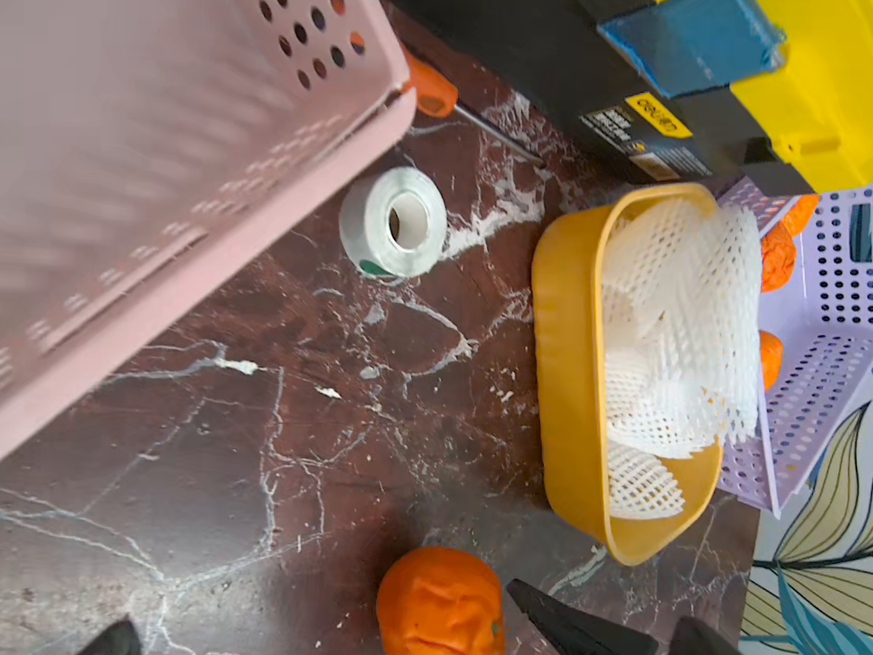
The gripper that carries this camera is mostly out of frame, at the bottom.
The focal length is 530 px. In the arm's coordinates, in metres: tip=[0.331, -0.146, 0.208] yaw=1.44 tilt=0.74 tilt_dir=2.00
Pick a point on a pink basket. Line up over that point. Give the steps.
Pink basket: pixel (55, 276)
Where the gripper would land: (149, 423)
Gap right in the picture ~ -0.034 m
Gap up in the picture ~ 0.063 m
Picture right, in the arm's axes = (cos(yaw), sin(yaw)) = (cos(1.44), sin(1.44)) = (0.130, 0.991)
Picture up, in the arm's axes = (-sin(yaw), cos(yaw)) = (-0.991, 0.130)
Move = gap right * picture right + gap up * picture up = -0.034 * (0.130, 0.991) + 0.063 * (-0.991, 0.130) = (-0.067, -0.026) m
Target = tip + move = (0.331, -0.146) + (-0.067, -0.026) = (0.264, -0.172) m
Distance to move = sqrt((-0.067)**2 + (-0.026)**2) = 0.072 m
Lined up before the move (within 0.02 m)? 0.072 >= 0.02, so no
